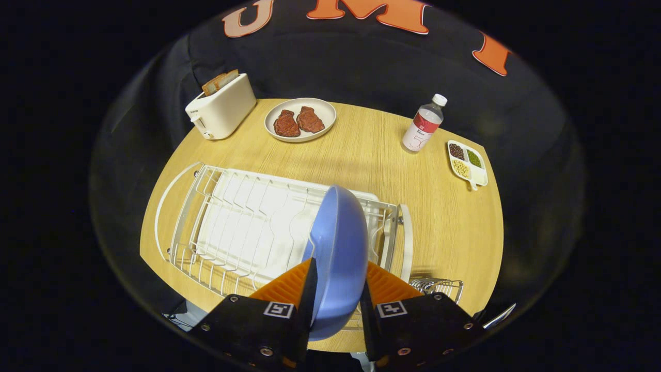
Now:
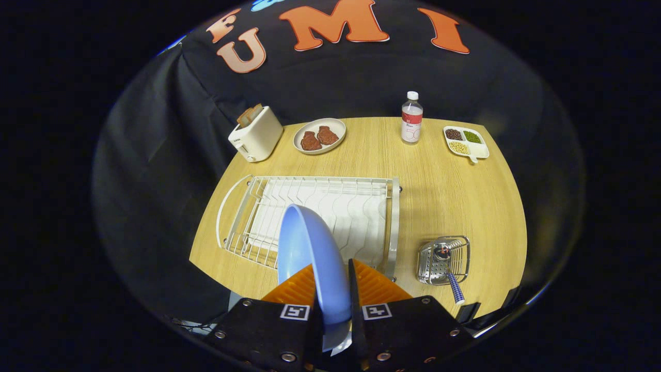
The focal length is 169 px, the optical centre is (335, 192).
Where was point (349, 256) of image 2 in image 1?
hidden
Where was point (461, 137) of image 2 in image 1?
[464, 156]
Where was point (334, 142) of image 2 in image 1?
[318, 131]
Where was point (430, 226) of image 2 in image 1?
[420, 258]
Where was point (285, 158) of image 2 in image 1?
[250, 141]
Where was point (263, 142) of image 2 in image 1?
[226, 117]
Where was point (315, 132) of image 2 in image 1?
[295, 113]
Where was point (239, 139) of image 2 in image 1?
[197, 111]
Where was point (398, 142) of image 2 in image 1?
[396, 147]
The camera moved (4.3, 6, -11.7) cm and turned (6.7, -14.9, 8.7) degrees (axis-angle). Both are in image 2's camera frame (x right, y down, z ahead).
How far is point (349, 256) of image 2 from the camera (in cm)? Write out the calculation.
Match in image 1: hidden, so can't triangulate
Depth by eye: about 33.8 cm
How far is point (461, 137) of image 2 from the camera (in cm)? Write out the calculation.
Match in image 1: (464, 156)
Lens distortion: too large to triangulate
Depth by eye: about 40.6 cm
